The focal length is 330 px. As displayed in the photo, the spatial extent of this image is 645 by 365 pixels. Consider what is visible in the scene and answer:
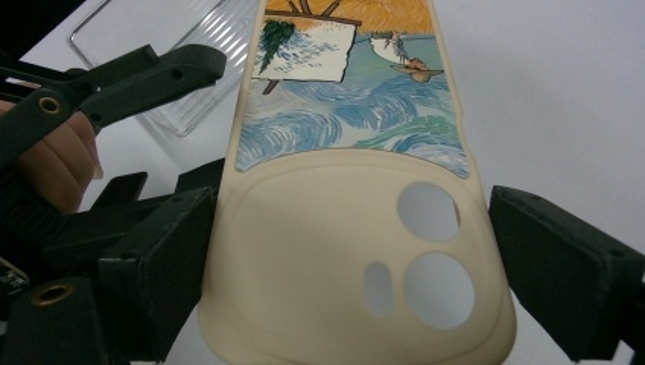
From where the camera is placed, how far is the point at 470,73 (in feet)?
0.86

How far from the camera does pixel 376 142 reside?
9.1 centimetres

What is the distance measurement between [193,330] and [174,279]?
225 mm

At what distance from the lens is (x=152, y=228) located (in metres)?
0.07

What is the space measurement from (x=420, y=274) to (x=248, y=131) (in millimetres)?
178

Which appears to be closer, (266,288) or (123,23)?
(266,288)

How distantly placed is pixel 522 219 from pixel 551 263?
11 mm

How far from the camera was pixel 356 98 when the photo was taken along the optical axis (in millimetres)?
100

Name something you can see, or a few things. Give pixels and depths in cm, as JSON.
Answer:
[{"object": "cream phone case", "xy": [358, 251], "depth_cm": 7.8}]

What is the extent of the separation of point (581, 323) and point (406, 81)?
0.248 ft

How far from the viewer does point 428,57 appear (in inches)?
4.50

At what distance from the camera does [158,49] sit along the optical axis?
0.34m

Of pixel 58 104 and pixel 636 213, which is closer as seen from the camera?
pixel 58 104

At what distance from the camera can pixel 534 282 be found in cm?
7.5

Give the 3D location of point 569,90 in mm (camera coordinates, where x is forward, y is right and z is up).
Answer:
(240, 182, 67)

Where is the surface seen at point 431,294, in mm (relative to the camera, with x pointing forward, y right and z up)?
(222, 74, -76)

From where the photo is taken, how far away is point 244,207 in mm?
84

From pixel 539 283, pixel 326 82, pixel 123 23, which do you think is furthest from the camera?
pixel 123 23
